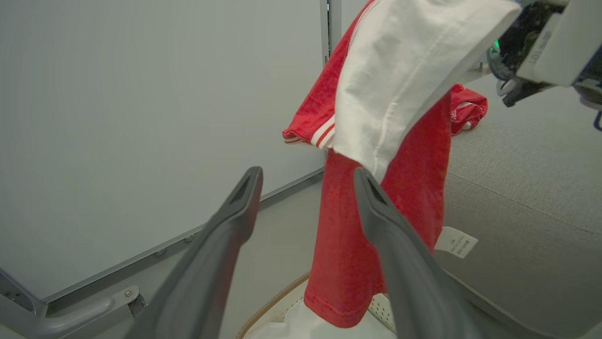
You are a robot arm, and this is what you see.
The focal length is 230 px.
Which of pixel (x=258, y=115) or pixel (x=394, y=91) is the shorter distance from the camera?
Pixel (x=394, y=91)

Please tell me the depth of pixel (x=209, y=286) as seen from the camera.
Around 0.063 m

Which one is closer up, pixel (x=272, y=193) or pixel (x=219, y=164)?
Pixel (x=219, y=164)

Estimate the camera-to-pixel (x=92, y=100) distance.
Around 0.489 m

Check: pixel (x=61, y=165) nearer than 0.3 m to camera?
No

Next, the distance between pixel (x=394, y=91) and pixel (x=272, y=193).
Around 0.786 m

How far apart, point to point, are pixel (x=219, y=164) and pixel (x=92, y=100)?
Around 0.341 m

